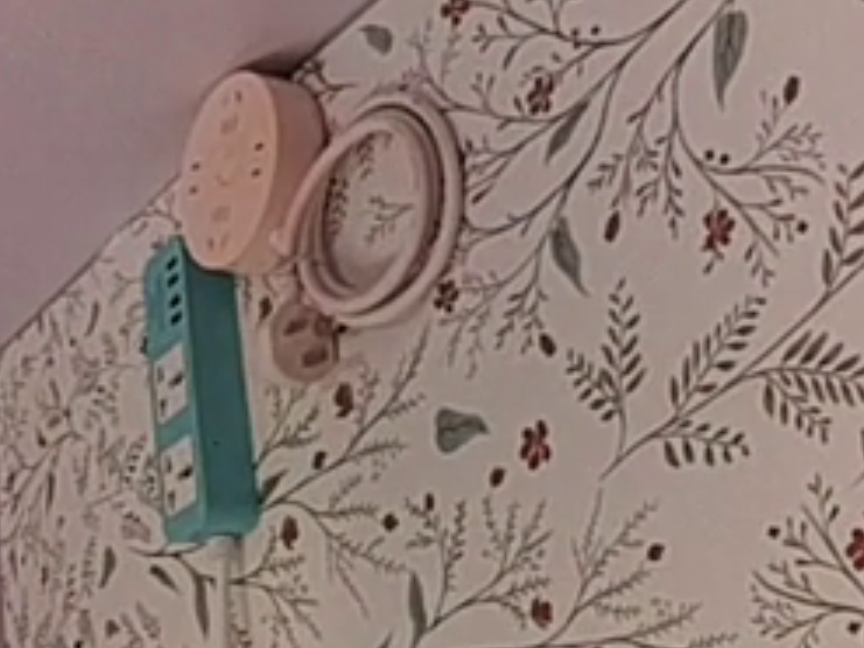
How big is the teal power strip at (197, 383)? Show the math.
Real size: about 15.4 cm
Opposite edges: (182, 245), (214, 538)
Size in pixels = sqrt((214 - 182)^2 + (538 - 245)^2) = 295 px
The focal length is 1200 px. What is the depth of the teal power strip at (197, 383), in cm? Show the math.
Depth = focal length * real size / size in pixels = 1200 * 15.4 / 295 = 62.6 cm
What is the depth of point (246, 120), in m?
0.57
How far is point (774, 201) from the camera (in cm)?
36.1
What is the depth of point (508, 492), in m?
0.44
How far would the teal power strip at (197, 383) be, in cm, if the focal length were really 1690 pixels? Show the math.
Depth = focal length * real size / size in pixels = 1690 * 15.4 / 295 = 88.2 cm
